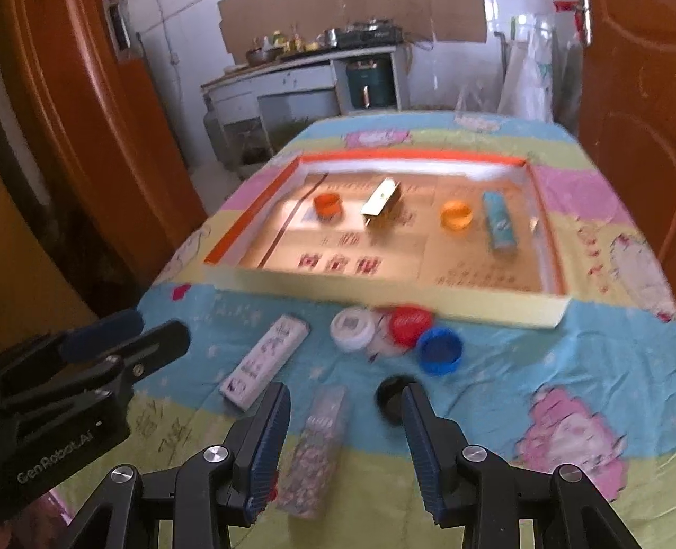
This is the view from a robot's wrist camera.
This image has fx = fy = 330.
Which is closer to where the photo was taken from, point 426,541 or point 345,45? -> point 426,541
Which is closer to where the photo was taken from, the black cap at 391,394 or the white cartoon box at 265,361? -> the black cap
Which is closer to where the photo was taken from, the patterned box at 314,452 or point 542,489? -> point 542,489
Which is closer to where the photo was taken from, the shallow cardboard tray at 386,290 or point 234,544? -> point 234,544
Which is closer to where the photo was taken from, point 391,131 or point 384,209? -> point 384,209
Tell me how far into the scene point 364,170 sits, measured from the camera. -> 40.9cm
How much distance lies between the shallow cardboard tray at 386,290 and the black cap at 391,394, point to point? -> 7.3cm
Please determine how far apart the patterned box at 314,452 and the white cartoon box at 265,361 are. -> 8.0cm
